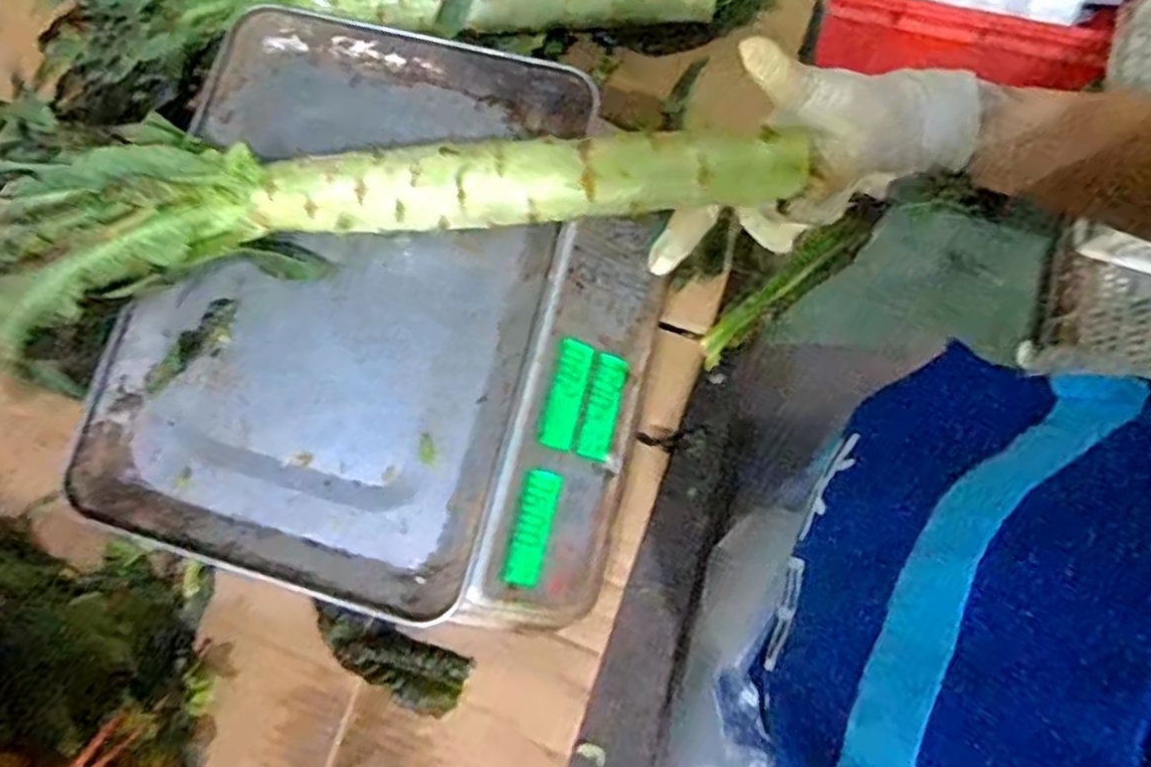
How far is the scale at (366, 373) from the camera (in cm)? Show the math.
Endpoints: (473, 45), (315, 598)
True span ≈ 37.3 cm
Span in the image = √((473 − 315)² + (598 − 45)²) = 575 px
Focal length ≈ 720 px
Depth = focal length × true span ÷ span in the image = 720 × 37.3 ÷ 575 = 46.7 cm
